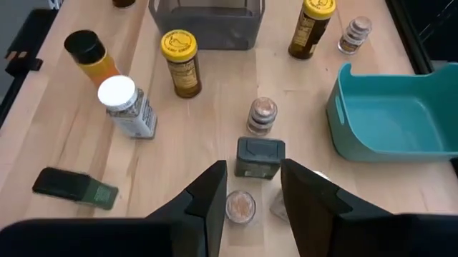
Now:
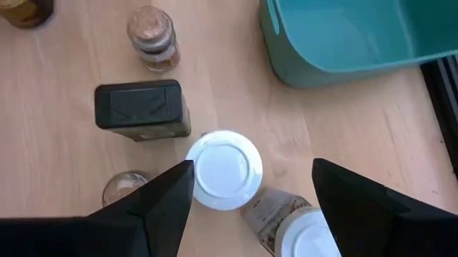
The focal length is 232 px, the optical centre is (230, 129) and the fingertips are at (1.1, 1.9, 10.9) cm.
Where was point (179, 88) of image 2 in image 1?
[284, 146]
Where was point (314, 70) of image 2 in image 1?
[364, 148]
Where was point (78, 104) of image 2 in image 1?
[205, 145]
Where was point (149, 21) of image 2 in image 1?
[266, 106]
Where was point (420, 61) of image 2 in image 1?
[449, 154]
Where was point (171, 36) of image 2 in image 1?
[275, 116]
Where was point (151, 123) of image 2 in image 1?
[265, 162]
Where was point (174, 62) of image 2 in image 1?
[269, 130]
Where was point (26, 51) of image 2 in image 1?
[180, 110]
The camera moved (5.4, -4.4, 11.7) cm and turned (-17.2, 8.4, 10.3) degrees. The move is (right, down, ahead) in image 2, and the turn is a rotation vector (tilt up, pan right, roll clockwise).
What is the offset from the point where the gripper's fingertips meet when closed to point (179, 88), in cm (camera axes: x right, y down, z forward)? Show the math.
Match in image 1: (284, 146)
Lens distortion: small
Without the rotation = (284, 146) rotated by (17.2, -8.4, -10.3) degrees = (246, 69)
Disparity in x = 246 - 179 = 67 px
Pixels from centre = 246 - 230 = 16 px
Depth = (focal length · move right - pixels from centre · move ahead) / disparity = (232 · 5.4 - 16 · 11.7) / 67 = (1252.8 - 187.2) / 67 = 1065.6 / 67 = 15.9 cm
Right of the camera = (x - centre x) · depth / focal length = (179 - 230) · 15.9 / 232 = -3.5 cm
Down from the camera = (y - centre y) · depth / focal length = (88 - 129) · 15.9 / 232 = -2.8 cm
Offset = (right, down, depth) - fingertips = (-3.5, -2.8, 15.9) - (1.1, 1.9, 10.9) = (-4.6, -4.7, 5.0) cm
Would closing now pinch that exact spot? no
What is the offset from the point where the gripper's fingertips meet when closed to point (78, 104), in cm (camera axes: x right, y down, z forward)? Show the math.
Match in image 1: (205, 145)
Lens distortion: small
Without the rotation = (205, 145) rotated by (17.2, -8.4, -10.3) degrees = (166, 82)
Disparity in x = 166 - 78 = 88 px
Pixels from centre = 166 - 230 = -64 px
Depth = (focal length · move right - pixels from centre · move ahead) / disparity = (232 · 5.4 - (-64) · 11.7) / 88 = (1252.8 - (-748.8)) / 88 = 2001.6 / 88 = 22.7 cm
Right of the camera = (x - centre x) · depth / focal length = (78 - 230) · 22.7 / 232 = -14.9 cm
Down from the camera = (y - centre y) · depth / focal length = (104 - 129) · 22.7 / 232 = -2.4 cm
Offset = (right, down, depth) - fingertips = (-14.9, -2.4, 22.7) - (1.1, 1.9, 10.9) = (-16.0, -4.3, 11.8) cm
Would closing now pinch that exact spot? no
